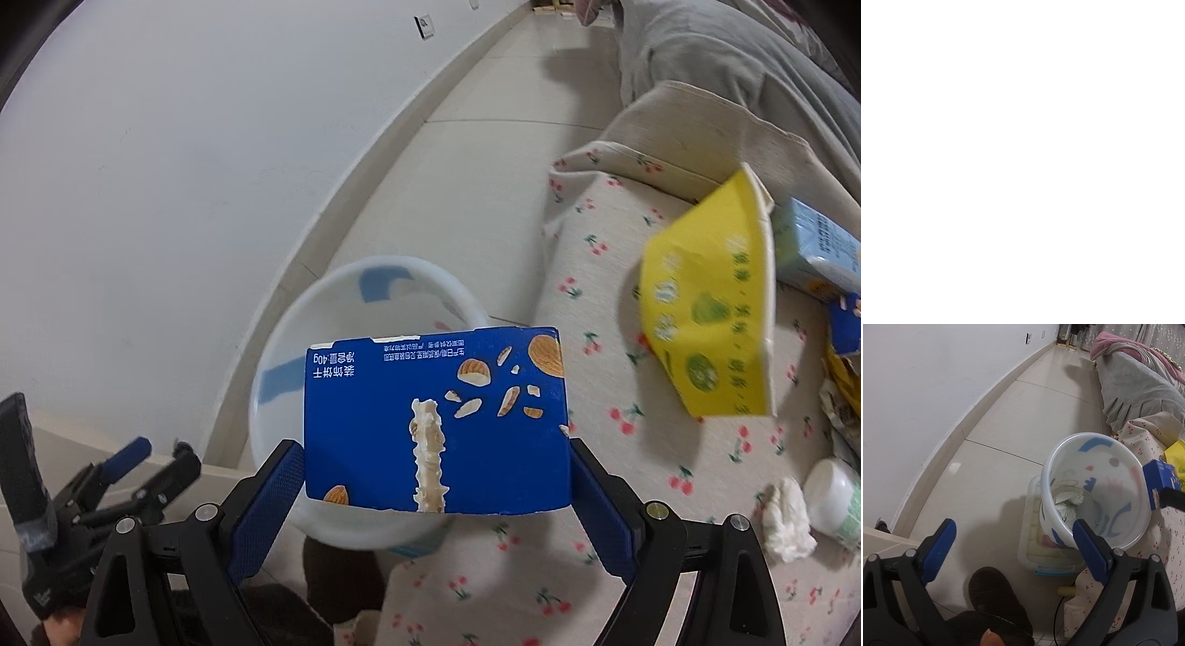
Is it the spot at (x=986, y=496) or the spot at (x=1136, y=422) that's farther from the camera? spot at (x=986, y=496)
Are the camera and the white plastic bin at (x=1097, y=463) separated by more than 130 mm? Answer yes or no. yes
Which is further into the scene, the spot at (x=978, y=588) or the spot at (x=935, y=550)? spot at (x=978, y=588)
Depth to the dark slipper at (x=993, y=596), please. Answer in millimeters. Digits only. 282
